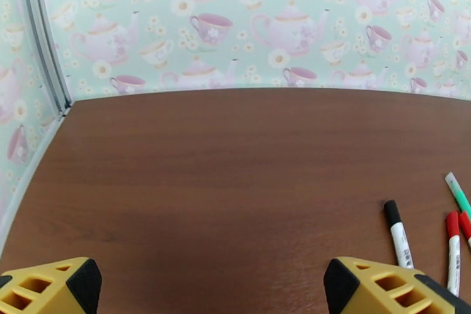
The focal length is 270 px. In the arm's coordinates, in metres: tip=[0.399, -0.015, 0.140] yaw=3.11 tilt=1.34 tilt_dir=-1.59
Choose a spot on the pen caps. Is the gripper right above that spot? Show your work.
Pen caps: at (391, 209)
Spot straight below the gripper: below the picture
Offset right in the picture ≈ 0.185 m
Offset up in the picture ≈ 0.092 m
Picture right, in the arm's axes = (cos(yaw), sin(yaw)) = (cos(3.11), sin(3.11)) = (-1.000, 0.032)
Picture up, in the arm's axes = (-sin(yaw), cos(yaw)) = (-0.032, -1.000)
Move = offset right × picture right + offset up × picture up = 0.185 × (-1.000, 0.032) + 0.092 × (-0.032, -1.000) = (-0.188, -0.086) m
Goal = tip + move = (0.399, -0.015) + (-0.188, -0.086) = (0.211, -0.101) m
Distance to move = √((-0.188)² + (-0.086)²) = 0.207 m
Lined up (within 0.02 m)? 0.207 ≥ 0.02, so no
